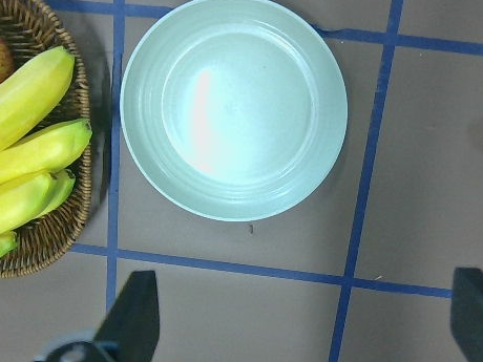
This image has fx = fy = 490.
[request] lateral offset of the pale mint plate at pixel x=233, y=96 from the gripper fingers? In cm, please. Roughly is fine. Answer in JSON. Positive means right.
[reply] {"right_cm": -5}
[request] How far from the camera would you say the pale mint plate at pixel x=233, y=96 is? In cm, please. Roughly is fine. Answer in JSON.
[reply] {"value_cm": 44}
